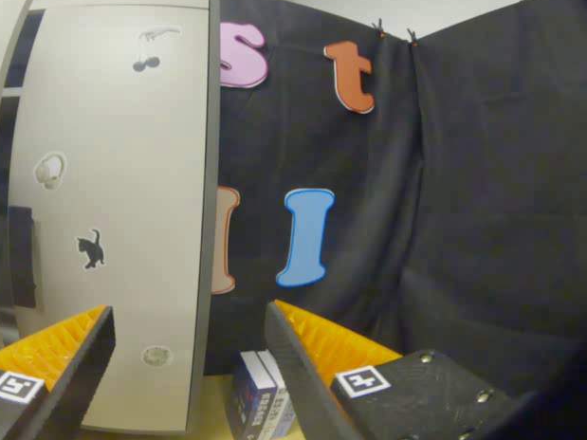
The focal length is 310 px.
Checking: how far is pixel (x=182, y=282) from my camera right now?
37.6 cm.
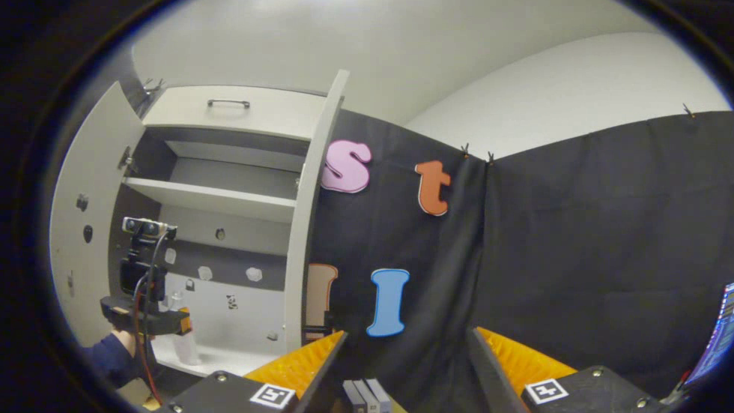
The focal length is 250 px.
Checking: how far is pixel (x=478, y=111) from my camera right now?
134.2 cm.
